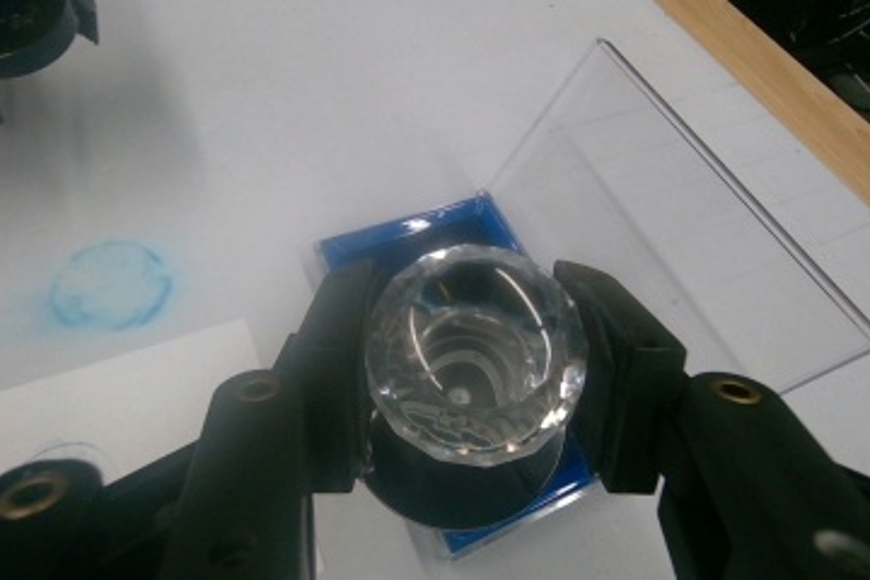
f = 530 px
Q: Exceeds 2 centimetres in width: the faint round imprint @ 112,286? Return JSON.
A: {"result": true}
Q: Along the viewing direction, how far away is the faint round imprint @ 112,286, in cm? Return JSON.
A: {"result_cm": 22.3}
